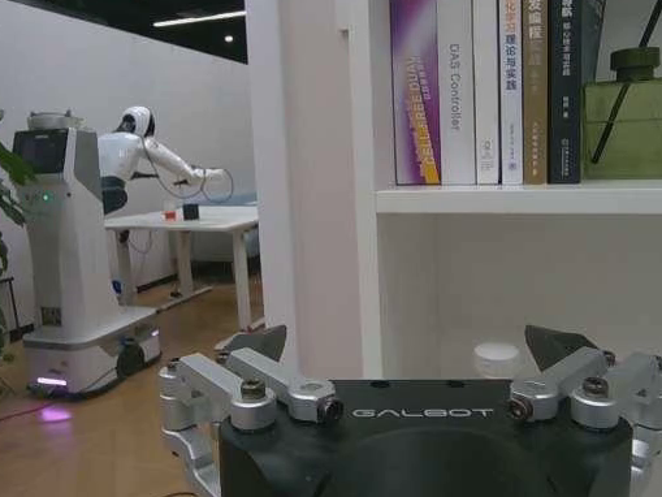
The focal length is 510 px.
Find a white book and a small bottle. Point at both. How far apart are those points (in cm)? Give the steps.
White book: pixel (451, 1), depth ≈ 44.1 cm
Small bottle: pixel (648, 133), depth ≈ 45.4 cm
Gap in the image plane ≈ 21.0 cm
Depth gap = 45.4 - 44.1 = 1.3 cm
Total distance = √(gap in the image plane² + depth gap²) = √(21.0² + 1.3²) = 21.0 cm
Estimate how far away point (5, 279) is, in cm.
314.5
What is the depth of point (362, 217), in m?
0.429
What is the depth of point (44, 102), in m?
3.611
